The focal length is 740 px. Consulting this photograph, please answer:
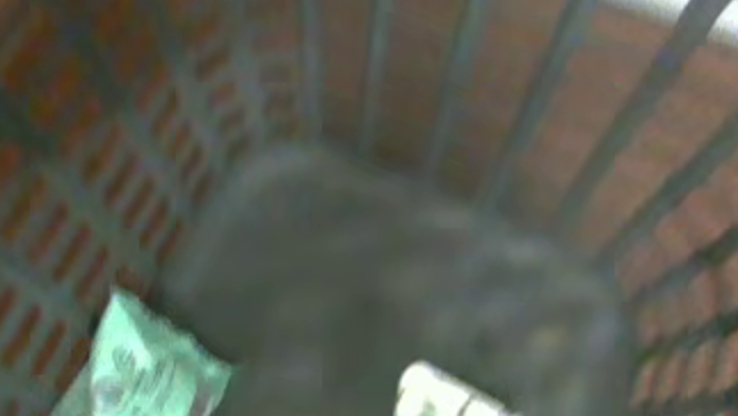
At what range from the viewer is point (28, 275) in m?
0.267

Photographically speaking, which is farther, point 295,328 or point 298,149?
point 298,149

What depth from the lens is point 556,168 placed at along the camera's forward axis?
33.5 cm

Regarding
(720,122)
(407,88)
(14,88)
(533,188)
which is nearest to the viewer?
(14,88)

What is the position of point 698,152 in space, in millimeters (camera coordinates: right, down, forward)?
(123, -21, 285)

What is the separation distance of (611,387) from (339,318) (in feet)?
0.446

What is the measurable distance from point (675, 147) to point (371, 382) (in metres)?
0.178

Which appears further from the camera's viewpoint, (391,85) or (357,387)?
(357,387)

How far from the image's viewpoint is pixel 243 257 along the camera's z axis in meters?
0.390

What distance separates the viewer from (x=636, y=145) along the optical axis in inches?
11.81

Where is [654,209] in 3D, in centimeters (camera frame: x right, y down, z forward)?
(12.2, 0.0, 32.5)

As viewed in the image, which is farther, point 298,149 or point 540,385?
point 298,149

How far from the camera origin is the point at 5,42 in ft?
0.697

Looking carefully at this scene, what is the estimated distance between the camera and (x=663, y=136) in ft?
0.943

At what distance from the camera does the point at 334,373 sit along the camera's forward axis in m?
0.370

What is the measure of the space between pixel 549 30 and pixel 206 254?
21.2 centimetres

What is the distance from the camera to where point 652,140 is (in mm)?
293

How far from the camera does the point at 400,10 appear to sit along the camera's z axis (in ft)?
0.952

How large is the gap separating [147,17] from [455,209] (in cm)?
19.0

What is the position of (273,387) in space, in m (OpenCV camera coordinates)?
(-0.048, 0.089, 0.367)

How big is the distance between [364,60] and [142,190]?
0.114m

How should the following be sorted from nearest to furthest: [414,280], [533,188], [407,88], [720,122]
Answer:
[720,122], [407,88], [533,188], [414,280]

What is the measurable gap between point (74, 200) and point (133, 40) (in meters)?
0.065
